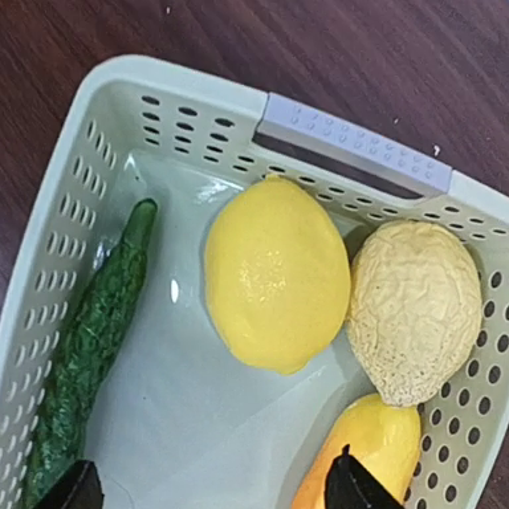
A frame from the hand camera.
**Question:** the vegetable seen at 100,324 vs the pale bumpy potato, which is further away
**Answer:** the vegetable

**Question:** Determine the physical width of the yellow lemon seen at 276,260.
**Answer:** ~6.6 cm

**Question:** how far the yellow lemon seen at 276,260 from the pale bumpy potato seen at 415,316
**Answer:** ~6.4 cm

